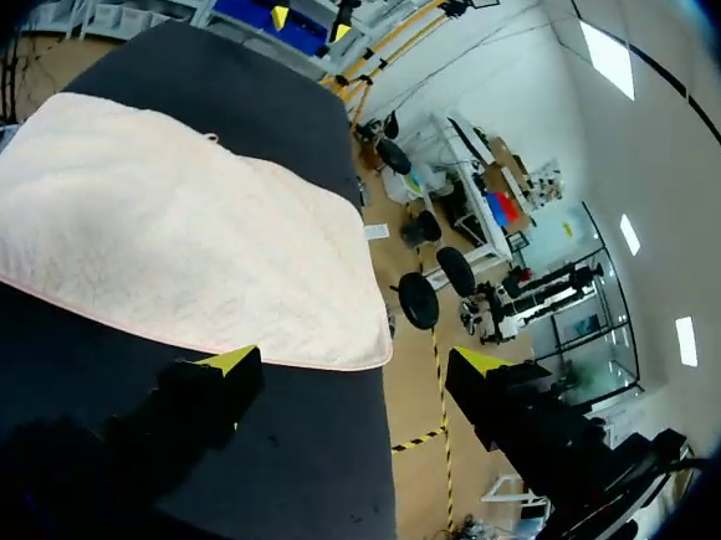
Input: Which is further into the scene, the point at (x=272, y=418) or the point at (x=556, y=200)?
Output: The point at (x=556, y=200)
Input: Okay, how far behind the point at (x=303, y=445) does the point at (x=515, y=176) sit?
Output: Around 2.18 m
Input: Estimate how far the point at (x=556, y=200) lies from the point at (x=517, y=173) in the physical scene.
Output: Around 1.73 m
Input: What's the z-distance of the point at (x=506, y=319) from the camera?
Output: Around 2.31 m
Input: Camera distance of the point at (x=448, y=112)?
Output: Around 2.12 m
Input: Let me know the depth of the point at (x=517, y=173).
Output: Around 2.42 m
